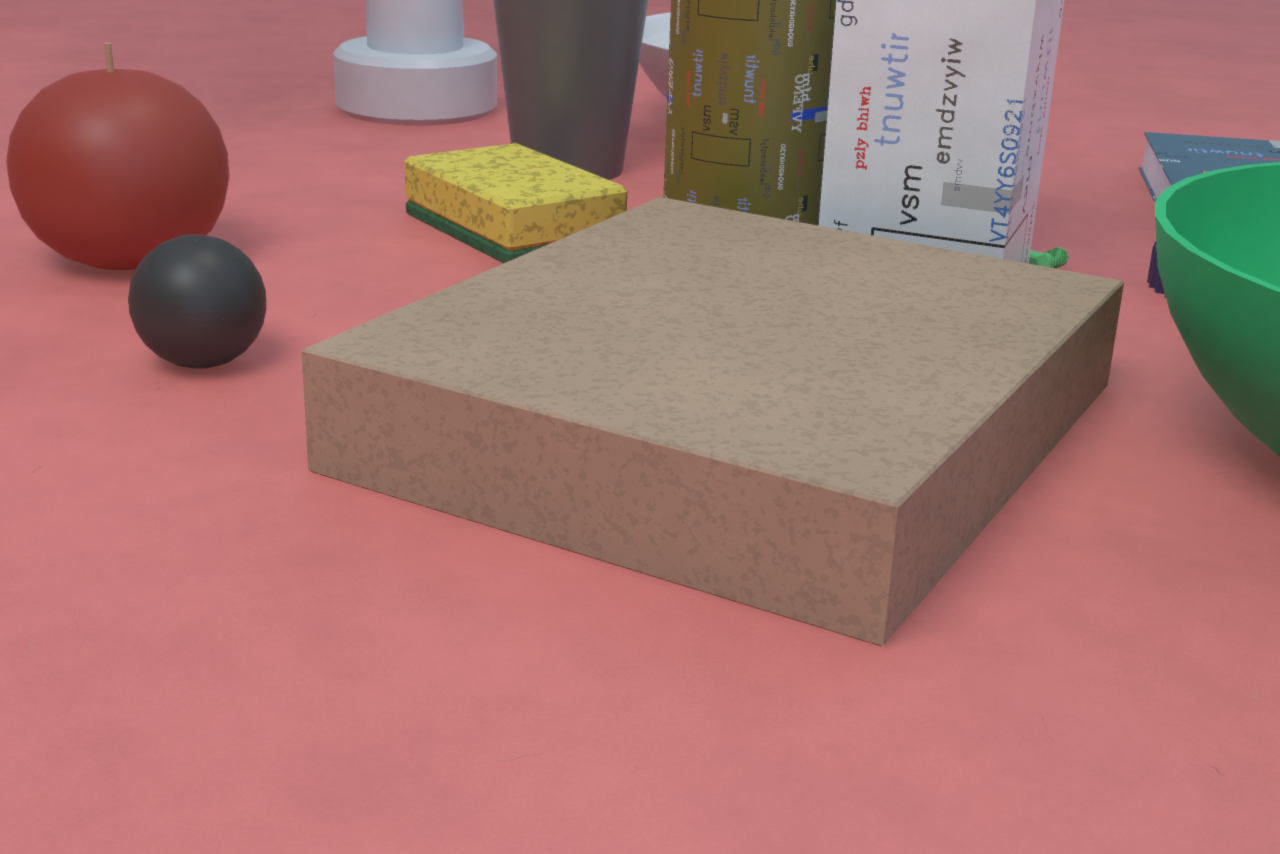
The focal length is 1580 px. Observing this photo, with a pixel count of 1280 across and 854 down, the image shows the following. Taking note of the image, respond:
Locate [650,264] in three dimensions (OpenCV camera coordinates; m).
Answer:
(0.003, -0.052, 0.505)

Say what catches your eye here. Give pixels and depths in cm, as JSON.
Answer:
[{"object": "box", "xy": [725, 403], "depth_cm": 39.9}, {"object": "ball", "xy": [197, 301], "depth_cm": 48.5}]

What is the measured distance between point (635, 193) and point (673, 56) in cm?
14.0

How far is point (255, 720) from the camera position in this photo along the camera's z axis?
1.079 feet

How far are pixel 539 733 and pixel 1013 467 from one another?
171mm

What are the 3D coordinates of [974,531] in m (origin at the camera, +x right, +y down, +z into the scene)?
(0.087, 0.027, 0.412)

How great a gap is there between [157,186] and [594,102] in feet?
0.751

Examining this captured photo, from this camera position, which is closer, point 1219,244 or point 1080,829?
point 1080,829

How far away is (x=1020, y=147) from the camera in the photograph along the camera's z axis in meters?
0.539

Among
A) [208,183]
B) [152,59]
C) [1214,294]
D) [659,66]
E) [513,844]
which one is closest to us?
[513,844]

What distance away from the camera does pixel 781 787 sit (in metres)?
0.313

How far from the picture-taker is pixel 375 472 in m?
0.427

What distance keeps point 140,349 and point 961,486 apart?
0.283 meters

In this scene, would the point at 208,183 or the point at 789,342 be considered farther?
the point at 208,183

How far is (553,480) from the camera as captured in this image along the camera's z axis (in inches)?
15.60

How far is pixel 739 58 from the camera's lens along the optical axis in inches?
22.54

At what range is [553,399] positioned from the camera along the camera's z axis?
39.8 cm

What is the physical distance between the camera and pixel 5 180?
715 mm
